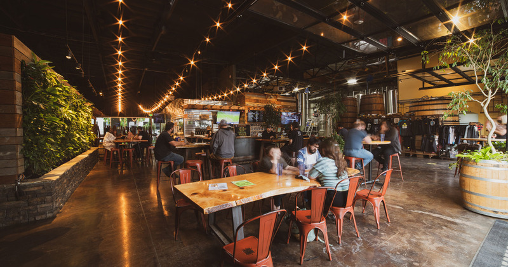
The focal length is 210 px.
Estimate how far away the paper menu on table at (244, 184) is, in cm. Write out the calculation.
Edge pixels: (231, 181), (254, 184)
Real span ≈ 29.8 cm
Span in pixels = √((254 − 231)² + (184 − 181)²) = 23 px
Distance from the camera = focal length × real span / span in pixels = 210 × 29.8 / 23 = 272.1 cm
